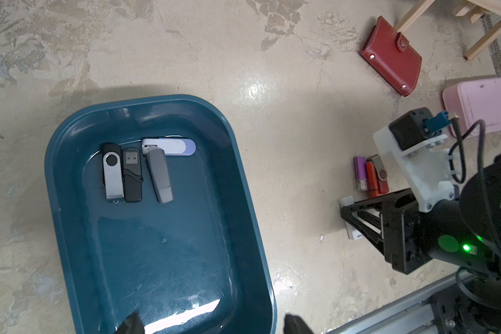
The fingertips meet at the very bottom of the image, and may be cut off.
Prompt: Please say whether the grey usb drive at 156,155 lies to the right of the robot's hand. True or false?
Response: False.

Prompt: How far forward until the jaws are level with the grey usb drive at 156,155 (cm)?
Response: Around 19 centimeters.

